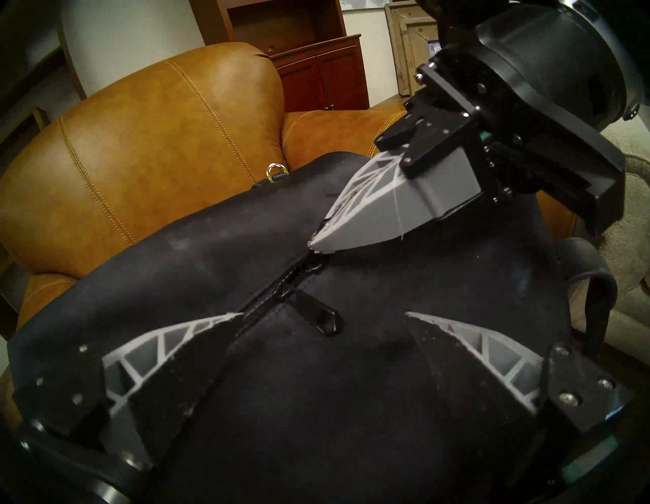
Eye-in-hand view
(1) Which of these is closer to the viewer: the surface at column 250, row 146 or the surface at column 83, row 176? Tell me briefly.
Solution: Closer: the surface at column 83, row 176
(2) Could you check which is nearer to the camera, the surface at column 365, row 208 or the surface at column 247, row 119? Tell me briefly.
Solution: The surface at column 365, row 208.
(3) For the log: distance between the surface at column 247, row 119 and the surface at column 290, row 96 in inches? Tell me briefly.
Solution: Around 36.8 in.
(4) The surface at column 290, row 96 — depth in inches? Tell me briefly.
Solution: Depth: 51.6 in.
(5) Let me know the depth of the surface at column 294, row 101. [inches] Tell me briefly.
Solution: 52.4 in, roughly.
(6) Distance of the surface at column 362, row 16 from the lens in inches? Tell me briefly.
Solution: About 72.4 in from the camera.
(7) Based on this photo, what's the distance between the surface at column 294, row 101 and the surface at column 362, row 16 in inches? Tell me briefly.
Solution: Approximately 55.5 in.
